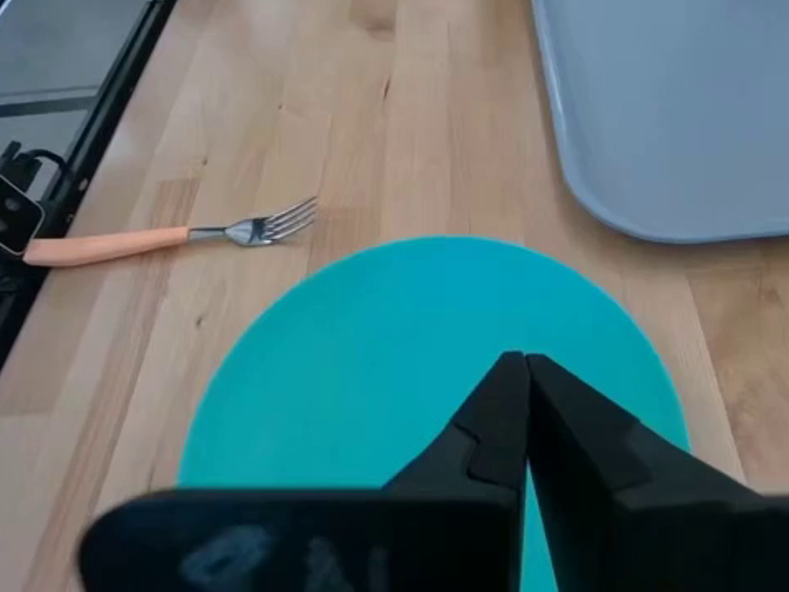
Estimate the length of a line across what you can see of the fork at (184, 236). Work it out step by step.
Real size ≈ 19.5 cm
Edge pixels: (24, 261), (314, 217)
Size in pixels = √((314 − 24)² + (261 − 217)²) = 293 px
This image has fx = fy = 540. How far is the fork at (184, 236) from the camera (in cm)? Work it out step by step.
Distance from the camera = focal length × real size ÷ size in pixels = 540 × 19.5 ÷ 293 = 35.9 cm
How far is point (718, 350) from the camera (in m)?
0.293
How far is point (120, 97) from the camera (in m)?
0.464
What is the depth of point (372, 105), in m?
0.428
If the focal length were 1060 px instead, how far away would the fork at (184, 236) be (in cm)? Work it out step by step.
Distance from the camera = focal length × real size ÷ size in pixels = 1060 × 19.5 ÷ 293 = 70.5 cm
